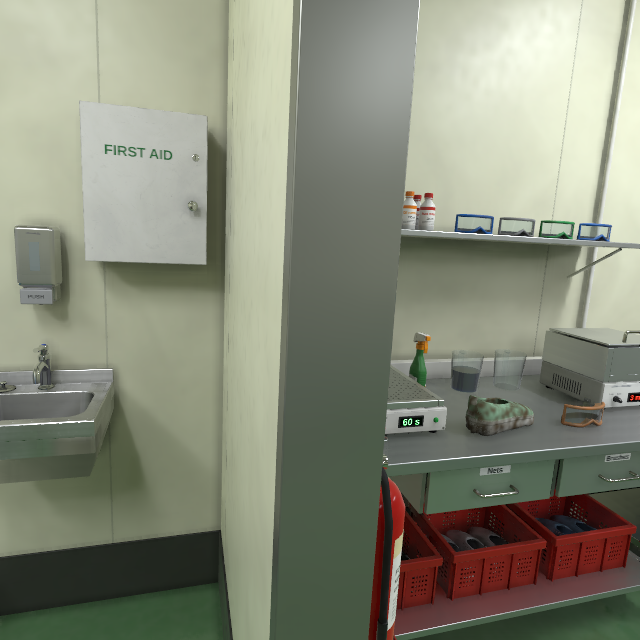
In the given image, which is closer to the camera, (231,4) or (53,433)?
(53,433)

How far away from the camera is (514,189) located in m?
1.923

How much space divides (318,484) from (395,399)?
753mm

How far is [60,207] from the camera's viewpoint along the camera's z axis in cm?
148.1

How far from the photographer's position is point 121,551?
1739 mm

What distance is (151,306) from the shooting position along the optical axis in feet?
5.294

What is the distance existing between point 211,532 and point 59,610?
0.595 m

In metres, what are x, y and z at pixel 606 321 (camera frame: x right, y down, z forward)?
(1.369, 0.007, 2.190)

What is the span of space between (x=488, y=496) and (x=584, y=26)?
189.7cm

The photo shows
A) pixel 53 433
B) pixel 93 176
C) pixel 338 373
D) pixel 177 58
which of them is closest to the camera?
pixel 338 373

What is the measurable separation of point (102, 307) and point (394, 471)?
1104mm

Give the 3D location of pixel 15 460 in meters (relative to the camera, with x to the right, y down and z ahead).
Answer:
(-0.835, 0.385, 1.256)

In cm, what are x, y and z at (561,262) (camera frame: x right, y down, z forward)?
(108.3, -25.8, 205.6)

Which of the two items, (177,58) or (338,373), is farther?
(177,58)

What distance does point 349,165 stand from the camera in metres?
0.547

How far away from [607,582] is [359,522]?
1.627 m

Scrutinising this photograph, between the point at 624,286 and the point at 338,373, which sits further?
the point at 624,286

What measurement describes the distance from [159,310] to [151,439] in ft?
1.595

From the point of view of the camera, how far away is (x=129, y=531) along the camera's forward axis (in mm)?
1741

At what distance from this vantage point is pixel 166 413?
1.697m

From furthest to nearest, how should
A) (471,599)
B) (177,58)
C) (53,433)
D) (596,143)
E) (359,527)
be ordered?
(596,143) > (471,599) > (177,58) > (53,433) > (359,527)

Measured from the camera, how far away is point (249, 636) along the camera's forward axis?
994 millimetres

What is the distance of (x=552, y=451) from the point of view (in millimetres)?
1306
